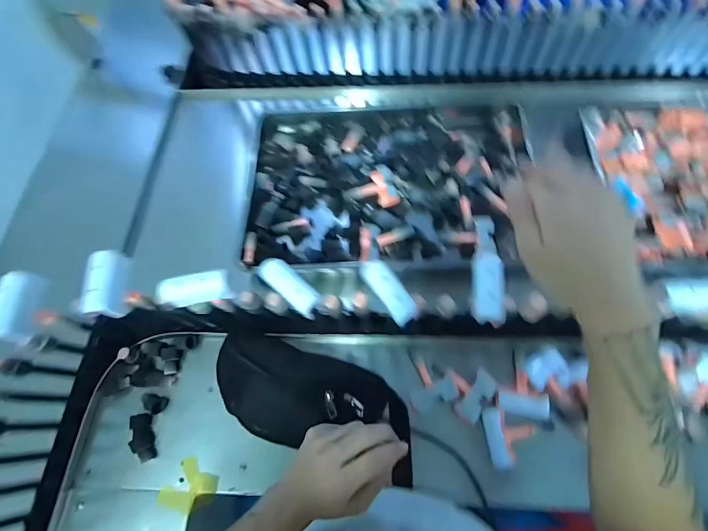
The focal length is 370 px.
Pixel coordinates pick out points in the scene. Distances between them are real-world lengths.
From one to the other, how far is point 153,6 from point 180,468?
100.6 centimetres

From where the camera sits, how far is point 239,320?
0.666 metres

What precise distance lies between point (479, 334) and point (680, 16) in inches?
29.36

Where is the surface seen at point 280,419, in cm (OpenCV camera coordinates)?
(-10.7, 23.0, 56.9)

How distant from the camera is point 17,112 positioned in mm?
833

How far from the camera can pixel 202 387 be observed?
2.185 ft

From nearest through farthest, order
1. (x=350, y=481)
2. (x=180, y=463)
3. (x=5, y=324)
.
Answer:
(x=350, y=481)
(x=5, y=324)
(x=180, y=463)

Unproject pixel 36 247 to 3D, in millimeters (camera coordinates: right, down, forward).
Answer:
(-733, -43, 908)

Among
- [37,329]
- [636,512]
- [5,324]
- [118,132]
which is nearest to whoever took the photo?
[636,512]

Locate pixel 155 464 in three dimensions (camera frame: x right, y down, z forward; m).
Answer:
(-0.311, 0.312, 0.616)

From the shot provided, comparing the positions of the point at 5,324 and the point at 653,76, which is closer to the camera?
the point at 5,324

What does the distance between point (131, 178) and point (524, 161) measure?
1.024 m

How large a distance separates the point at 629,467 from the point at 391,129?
27.57 inches

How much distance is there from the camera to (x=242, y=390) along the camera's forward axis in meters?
0.605

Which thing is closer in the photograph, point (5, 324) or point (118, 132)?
point (5, 324)

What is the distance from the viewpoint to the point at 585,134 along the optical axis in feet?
2.324

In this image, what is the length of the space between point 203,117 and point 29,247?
491mm

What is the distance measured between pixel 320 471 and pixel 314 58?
32.24 inches

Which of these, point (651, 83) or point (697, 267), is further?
point (651, 83)

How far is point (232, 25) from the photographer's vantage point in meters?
0.779

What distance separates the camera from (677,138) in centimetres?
69.1

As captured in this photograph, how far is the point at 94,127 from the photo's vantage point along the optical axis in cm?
96.1

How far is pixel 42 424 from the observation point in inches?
23.33
